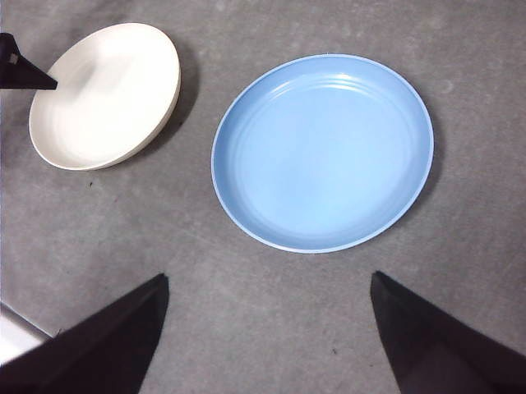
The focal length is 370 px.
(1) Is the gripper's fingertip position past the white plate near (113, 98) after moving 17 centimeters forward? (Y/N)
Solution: N
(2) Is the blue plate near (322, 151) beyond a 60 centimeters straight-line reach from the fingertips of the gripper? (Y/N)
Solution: N
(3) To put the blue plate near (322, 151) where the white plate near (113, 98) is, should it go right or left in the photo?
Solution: left
